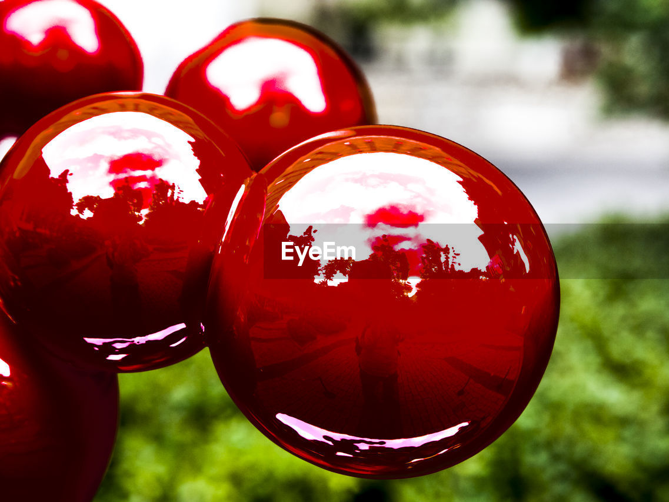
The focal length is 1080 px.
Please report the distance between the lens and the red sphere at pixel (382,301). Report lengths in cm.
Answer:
From the lens, the red sphere at pixel (382,301) is about 74.2 cm away.
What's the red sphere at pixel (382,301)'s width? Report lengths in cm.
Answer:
The red sphere at pixel (382,301) measures 25.0 cm across.
